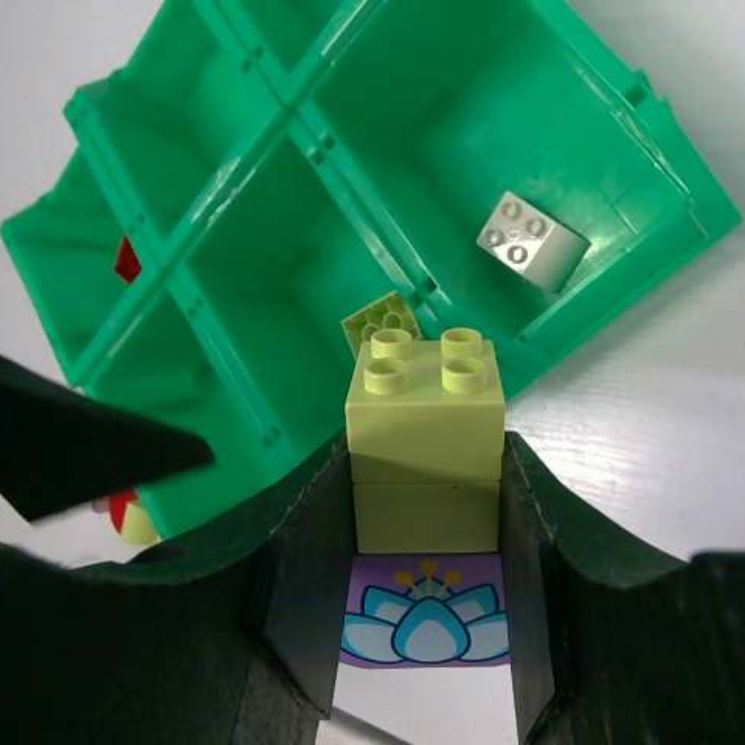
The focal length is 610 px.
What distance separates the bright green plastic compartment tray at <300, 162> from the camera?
Approximately 12.9 inches.
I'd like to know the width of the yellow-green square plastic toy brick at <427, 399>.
Approximately 1.2 inches.
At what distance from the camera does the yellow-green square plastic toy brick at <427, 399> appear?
Approximately 4.8 inches.
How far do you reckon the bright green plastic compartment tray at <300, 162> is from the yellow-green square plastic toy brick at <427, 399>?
Approximately 9.8 inches.
